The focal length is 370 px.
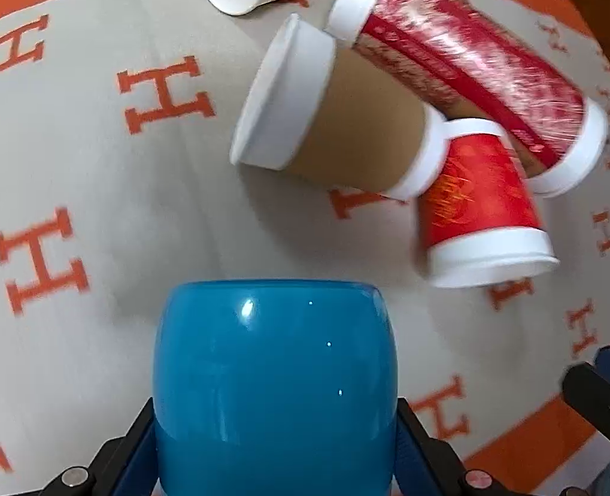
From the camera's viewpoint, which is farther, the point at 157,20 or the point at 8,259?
the point at 157,20

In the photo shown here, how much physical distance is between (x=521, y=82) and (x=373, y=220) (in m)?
0.123

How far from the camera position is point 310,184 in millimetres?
197

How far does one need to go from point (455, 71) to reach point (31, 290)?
0.816 feet

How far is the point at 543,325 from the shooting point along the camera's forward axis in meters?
0.236

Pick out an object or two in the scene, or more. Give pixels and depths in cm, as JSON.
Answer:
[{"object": "bench", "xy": [82, 157], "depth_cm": 16.4}, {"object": "brown cup", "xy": [334, 126], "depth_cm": 14.3}, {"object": "blue cup", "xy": [274, 444], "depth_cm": 7.5}, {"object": "tall red cup", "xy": [472, 79], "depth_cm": 17.4}, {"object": "small red cup", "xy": [478, 203], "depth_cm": 16.1}]

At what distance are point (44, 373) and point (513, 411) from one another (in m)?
0.300

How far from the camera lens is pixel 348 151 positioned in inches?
6.00

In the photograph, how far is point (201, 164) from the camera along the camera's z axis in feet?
0.596

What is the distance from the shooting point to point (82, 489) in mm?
57

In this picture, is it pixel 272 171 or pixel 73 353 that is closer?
pixel 73 353

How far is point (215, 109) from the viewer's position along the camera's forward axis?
0.189 meters

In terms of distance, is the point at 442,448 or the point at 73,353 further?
the point at 73,353

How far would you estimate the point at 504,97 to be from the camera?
0.173 metres

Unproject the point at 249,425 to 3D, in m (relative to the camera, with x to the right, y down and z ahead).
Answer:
(-0.012, 0.040, 0.076)

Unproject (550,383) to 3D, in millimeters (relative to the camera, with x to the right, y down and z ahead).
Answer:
(201, 97, 233)

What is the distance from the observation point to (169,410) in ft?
0.273

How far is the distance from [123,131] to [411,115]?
0.143 m
